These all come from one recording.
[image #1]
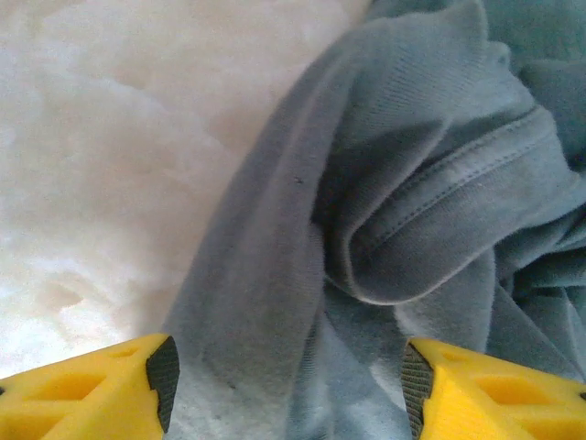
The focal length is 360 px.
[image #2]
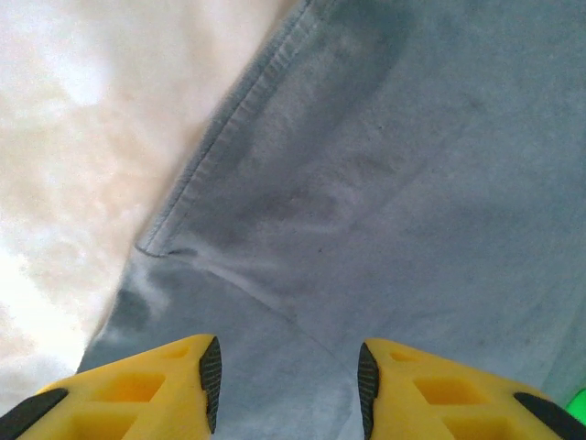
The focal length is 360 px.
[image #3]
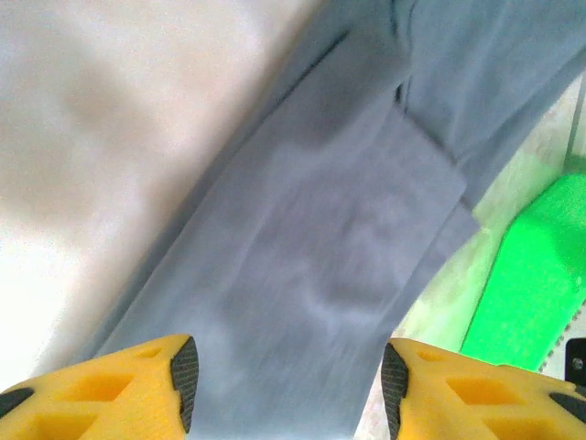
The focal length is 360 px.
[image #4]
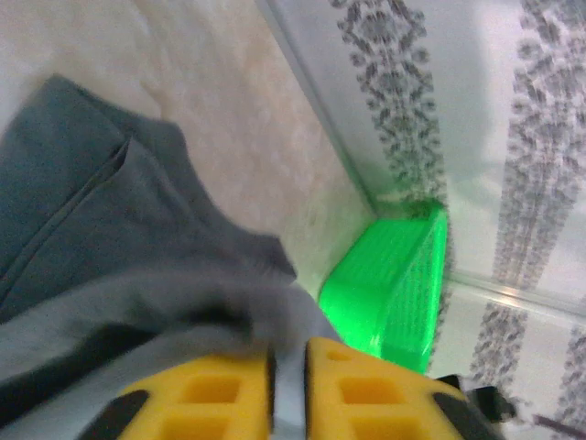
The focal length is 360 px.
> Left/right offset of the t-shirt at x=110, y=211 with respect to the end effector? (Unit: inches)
4.0 left
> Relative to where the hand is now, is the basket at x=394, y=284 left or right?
right
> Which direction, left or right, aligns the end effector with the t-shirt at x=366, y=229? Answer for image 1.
right
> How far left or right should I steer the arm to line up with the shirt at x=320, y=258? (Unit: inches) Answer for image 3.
0.6 right
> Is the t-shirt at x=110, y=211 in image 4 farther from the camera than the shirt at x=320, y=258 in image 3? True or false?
true
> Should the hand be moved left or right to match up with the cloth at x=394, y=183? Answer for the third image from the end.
right
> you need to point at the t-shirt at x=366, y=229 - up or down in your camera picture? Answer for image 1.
up
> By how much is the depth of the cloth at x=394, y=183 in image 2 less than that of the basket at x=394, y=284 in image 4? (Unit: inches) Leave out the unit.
8.0
